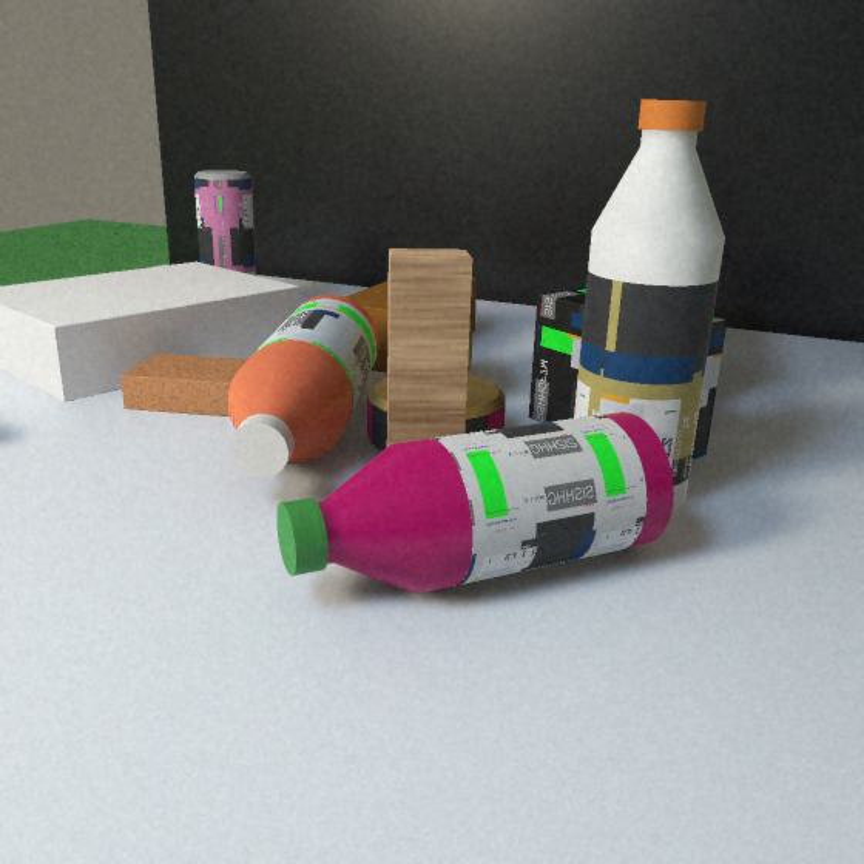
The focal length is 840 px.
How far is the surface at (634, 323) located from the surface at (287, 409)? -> About 182 mm.
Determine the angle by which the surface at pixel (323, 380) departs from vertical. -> About 37 deg.
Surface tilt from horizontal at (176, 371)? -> About 1 deg.
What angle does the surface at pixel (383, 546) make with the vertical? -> About 2 deg.
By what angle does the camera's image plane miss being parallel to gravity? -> About 21 deg.
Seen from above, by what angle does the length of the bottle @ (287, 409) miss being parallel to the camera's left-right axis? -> About 86 deg.
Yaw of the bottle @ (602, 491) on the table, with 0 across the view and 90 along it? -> About 24 deg.
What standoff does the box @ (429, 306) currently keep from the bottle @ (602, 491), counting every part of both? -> About 34 mm.
